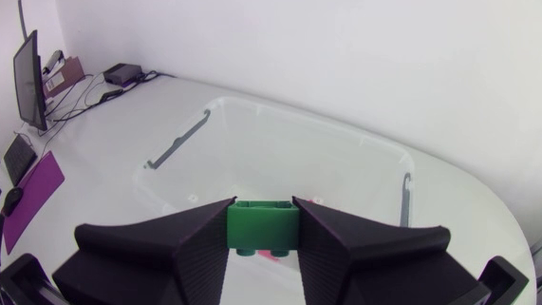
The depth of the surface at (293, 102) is twenty-four inches.
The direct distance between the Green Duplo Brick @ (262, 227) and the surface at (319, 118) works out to twenty inches.
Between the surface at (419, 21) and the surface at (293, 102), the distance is sixteen inches.
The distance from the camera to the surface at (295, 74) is twenty-one inches.
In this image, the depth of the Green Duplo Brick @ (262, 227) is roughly four inches.
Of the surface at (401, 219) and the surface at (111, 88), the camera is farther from the surface at (111, 88).
